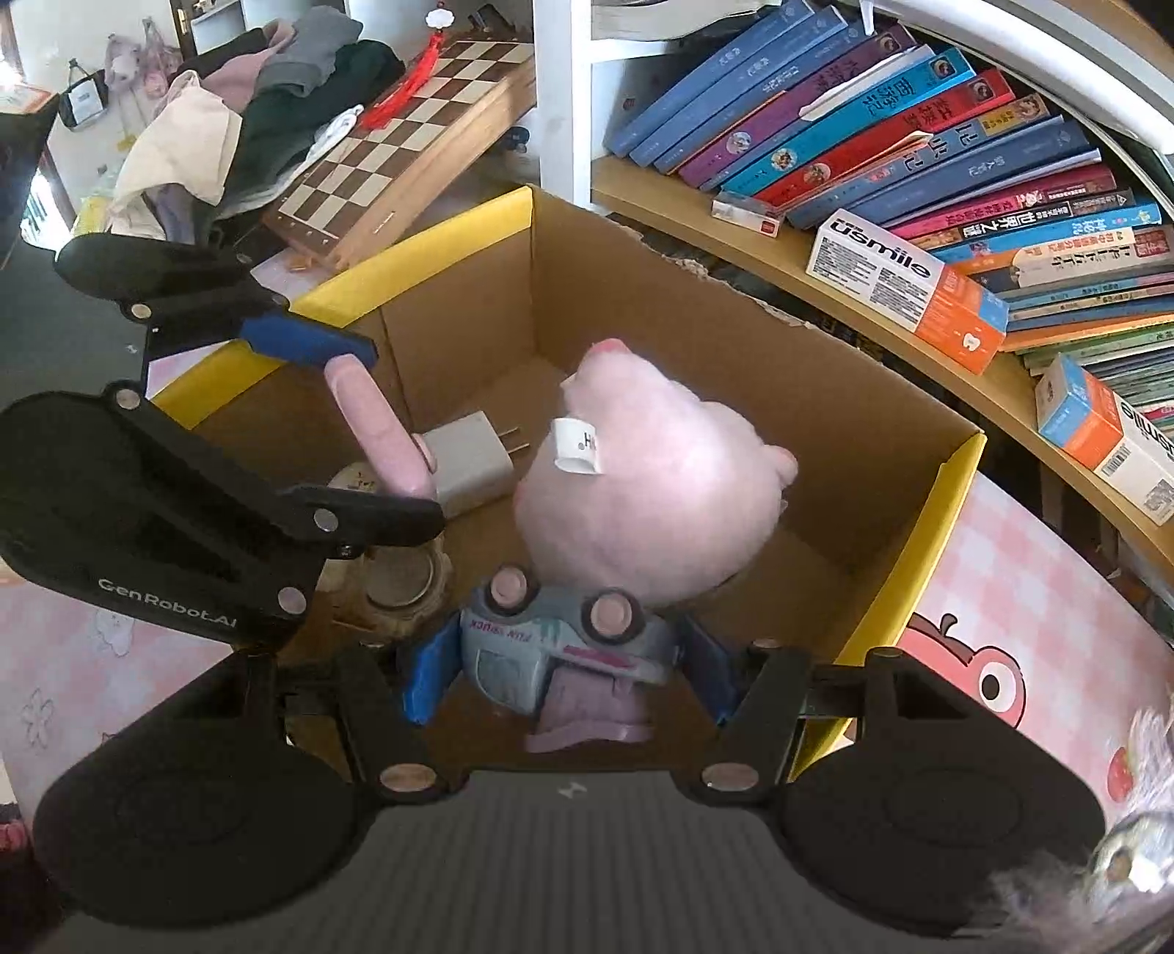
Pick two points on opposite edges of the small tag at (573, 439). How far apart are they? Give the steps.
Real size ≈ 1.6 cm
Edge pixels: (570, 417), (578, 473)
Size in pixels = √((578 − 570)² + (473 − 417)²) = 57 px
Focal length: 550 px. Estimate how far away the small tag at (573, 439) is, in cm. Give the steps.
Depth = focal length × real size / size in pixels = 550 × 1.6 / 57 = 15.4 cm
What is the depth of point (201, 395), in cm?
17.8
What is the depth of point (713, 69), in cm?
31.9
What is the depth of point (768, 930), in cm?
3.3
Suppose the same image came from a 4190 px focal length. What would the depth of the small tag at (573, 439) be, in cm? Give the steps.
Depth = focal length × real size / size in pixels = 4190 × 1.6 / 57 = 117.6 cm
